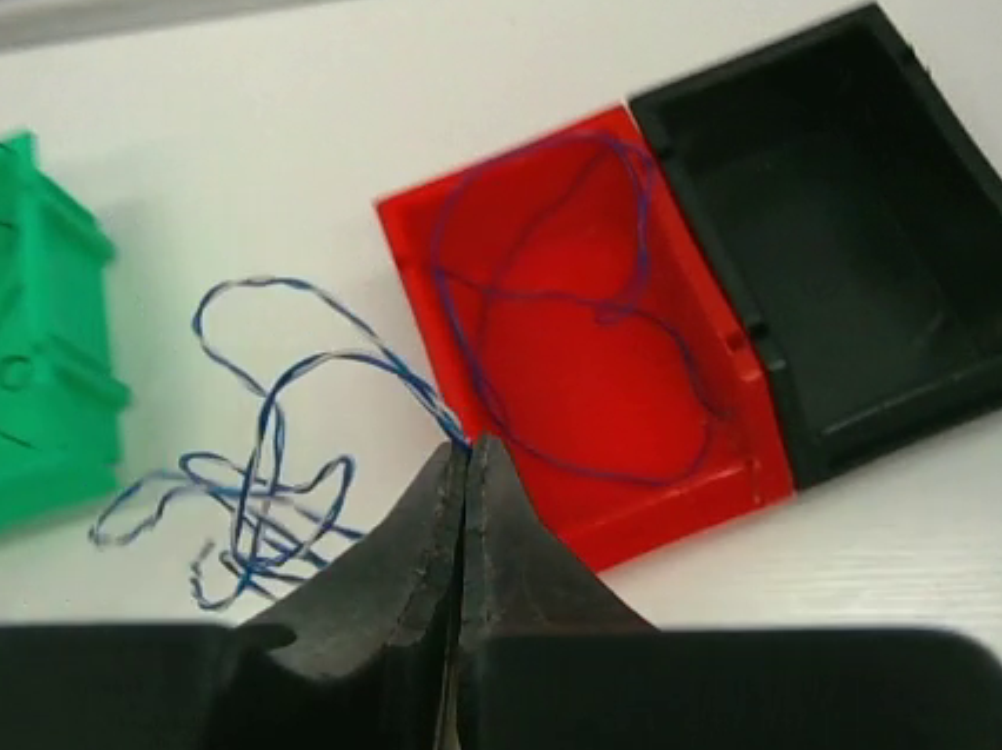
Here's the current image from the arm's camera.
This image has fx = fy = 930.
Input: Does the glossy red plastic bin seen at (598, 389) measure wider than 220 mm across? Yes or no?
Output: no
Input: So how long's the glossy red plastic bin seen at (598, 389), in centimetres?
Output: 18 cm
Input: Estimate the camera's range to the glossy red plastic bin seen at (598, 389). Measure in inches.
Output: 17 in
